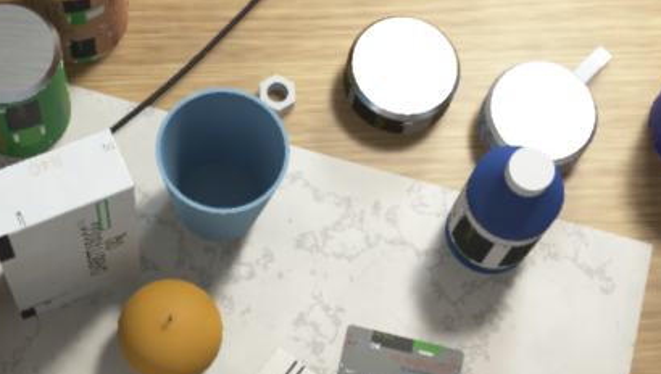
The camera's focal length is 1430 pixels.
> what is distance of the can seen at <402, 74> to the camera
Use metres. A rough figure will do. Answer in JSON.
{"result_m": 1.06}
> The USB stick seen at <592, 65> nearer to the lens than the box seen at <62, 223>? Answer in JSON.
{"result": false}
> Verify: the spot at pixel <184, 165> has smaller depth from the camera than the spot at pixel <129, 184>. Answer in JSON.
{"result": false}
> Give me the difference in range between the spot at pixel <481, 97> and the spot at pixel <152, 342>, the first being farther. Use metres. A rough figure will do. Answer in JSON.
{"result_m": 0.16}
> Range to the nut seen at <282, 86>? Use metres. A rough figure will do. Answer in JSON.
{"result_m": 1.07}
